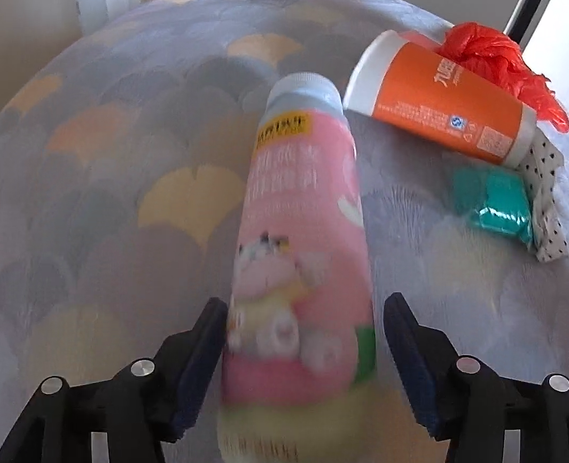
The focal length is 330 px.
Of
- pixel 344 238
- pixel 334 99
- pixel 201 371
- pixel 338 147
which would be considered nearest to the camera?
pixel 201 371

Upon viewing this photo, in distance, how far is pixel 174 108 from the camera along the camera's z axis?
19.3 cm

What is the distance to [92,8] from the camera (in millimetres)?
1450

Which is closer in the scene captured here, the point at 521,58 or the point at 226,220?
the point at 226,220

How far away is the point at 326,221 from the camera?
0.11 meters

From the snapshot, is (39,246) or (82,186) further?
(82,186)

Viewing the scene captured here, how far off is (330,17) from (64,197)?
0.28m

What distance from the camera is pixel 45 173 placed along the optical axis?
163mm

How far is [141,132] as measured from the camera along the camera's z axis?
18.2cm

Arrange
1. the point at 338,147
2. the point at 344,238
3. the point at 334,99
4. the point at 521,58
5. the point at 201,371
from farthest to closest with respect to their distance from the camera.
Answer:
1. the point at 521,58
2. the point at 334,99
3. the point at 338,147
4. the point at 344,238
5. the point at 201,371

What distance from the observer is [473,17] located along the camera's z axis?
500mm

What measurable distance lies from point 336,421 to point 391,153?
157 mm

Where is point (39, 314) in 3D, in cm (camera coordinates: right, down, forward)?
(-12.0, 4.1, 12.3)

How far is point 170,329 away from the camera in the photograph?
129 mm

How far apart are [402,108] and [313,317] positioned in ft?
0.46

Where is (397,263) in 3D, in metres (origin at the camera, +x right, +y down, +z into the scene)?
(0.055, 0.016, 0.153)

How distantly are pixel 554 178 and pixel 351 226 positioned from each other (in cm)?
13.5

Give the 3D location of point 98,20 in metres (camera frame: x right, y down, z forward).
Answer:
(-1.234, -1.329, 1.540)

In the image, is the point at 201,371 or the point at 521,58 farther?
the point at 521,58

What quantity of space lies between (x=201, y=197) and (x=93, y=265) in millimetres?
65

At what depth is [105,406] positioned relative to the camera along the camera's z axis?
67 millimetres

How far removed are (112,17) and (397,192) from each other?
2.27 metres

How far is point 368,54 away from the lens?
17.6 centimetres
